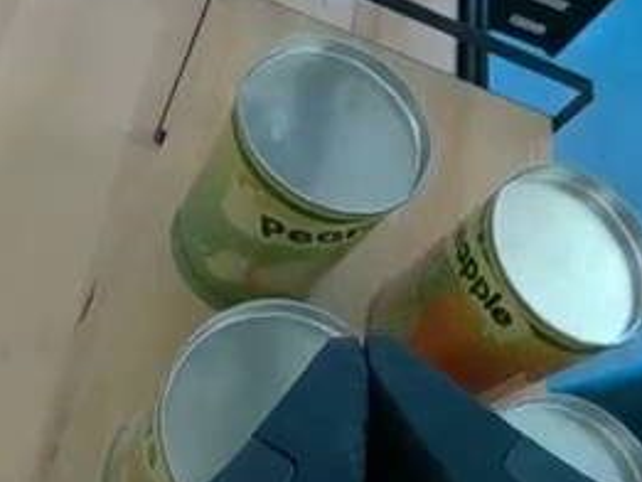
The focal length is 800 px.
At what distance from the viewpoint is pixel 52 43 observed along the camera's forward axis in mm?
520

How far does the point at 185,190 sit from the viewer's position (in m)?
0.511

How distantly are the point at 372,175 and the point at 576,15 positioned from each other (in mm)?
767

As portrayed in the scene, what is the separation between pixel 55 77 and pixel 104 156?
0.213 feet

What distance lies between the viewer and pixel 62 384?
0.428m

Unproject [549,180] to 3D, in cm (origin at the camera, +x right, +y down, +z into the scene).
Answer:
(7.9, -2.1, 28.1)

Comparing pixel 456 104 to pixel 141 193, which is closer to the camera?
pixel 456 104

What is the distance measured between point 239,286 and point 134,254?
0.195 m

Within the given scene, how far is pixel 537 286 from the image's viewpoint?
0.846 feet

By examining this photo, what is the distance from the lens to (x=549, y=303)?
258mm

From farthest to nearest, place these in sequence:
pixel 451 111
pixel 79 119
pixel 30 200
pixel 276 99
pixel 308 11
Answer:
pixel 308 11 > pixel 79 119 > pixel 30 200 > pixel 451 111 > pixel 276 99

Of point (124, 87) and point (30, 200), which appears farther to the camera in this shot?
point (124, 87)

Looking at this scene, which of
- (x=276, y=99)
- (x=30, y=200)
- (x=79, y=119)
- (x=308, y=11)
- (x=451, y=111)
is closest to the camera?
(x=276, y=99)

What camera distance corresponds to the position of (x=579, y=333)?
258mm

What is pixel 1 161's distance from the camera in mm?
469

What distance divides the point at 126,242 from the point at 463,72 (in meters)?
0.324

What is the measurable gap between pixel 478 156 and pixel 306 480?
36.5cm

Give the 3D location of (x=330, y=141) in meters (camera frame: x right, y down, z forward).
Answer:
(0.003, -0.032, 0.260)

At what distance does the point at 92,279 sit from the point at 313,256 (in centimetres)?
22.9

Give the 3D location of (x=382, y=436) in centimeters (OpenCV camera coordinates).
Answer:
(0.7, 2.1, 8.7)

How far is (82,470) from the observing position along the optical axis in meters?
0.414

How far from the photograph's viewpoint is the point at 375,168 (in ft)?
0.862

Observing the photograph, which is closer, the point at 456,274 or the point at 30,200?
the point at 456,274
